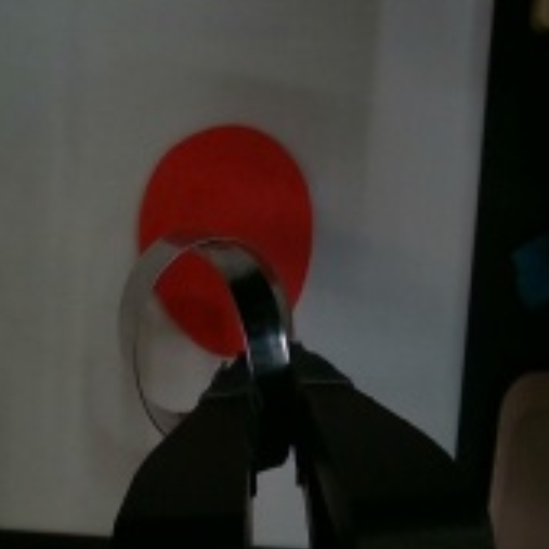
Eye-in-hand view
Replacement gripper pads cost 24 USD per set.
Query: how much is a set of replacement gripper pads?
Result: A set of replacement gripper pads costs 24 USD.
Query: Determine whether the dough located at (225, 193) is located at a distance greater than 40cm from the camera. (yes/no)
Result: No
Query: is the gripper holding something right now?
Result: Yes, it is
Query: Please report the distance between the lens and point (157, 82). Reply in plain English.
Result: It's about 24.6cm away.
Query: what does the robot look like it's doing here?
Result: It seems to be using a ring-shaped cutter on a flat piece of dough-like material.
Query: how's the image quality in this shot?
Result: Dim and a bit blurry
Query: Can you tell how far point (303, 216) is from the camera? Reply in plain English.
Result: 25.2cm.
